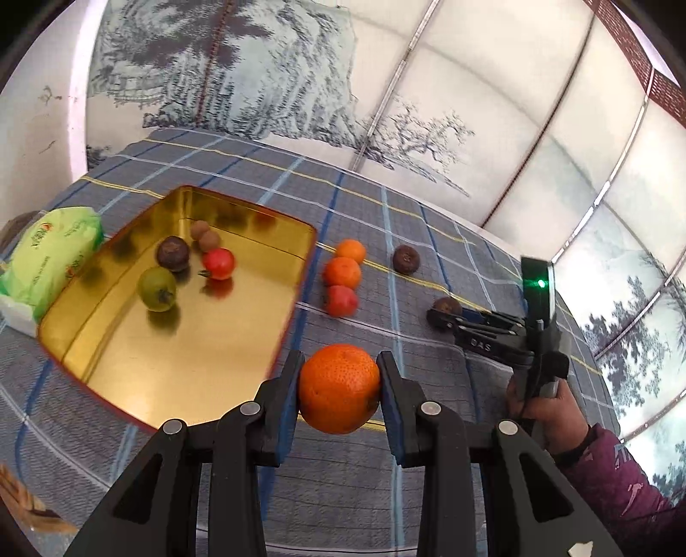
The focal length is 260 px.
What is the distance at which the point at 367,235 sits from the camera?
1.312 ft

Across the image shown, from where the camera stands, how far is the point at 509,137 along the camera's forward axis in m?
0.592

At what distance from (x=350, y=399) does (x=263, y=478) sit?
0.360ft

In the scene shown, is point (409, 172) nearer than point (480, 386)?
No

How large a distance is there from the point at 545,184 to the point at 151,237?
107.8 centimetres

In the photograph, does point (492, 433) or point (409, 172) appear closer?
point (492, 433)

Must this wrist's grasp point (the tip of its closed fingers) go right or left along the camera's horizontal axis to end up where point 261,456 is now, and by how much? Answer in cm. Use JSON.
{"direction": "left", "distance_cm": 2.2}

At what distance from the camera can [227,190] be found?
0.355m

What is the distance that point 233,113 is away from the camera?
55.5cm

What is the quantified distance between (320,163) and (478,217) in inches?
22.64

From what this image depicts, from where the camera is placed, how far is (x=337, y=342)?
0.244m

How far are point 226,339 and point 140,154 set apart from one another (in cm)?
45.8

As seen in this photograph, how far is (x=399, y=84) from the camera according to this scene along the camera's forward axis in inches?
21.10

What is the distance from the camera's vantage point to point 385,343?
0.871ft

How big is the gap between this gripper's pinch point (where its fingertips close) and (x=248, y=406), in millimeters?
64

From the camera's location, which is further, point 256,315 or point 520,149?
point 520,149

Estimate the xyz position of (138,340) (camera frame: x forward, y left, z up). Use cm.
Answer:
(16.6, 16.6, -4.0)

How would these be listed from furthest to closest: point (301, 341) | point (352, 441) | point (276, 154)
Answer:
point (276, 154)
point (301, 341)
point (352, 441)

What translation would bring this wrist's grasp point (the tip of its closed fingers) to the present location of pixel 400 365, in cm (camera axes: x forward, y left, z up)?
(12.1, -5.9, -3.9)

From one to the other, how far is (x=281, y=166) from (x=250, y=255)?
0.294 metres

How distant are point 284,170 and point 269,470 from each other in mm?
490

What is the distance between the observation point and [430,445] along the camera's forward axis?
6.2 cm

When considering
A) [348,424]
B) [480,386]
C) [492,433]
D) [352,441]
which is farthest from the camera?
[480,386]

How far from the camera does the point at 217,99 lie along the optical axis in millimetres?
514

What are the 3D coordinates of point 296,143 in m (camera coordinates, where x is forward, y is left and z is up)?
(0.650, 0.125, 0.414)

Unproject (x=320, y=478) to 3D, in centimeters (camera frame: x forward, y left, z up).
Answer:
(14.8, 1.4, -12.8)

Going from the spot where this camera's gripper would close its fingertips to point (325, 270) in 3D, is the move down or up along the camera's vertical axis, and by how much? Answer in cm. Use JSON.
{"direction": "up", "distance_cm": 5.7}
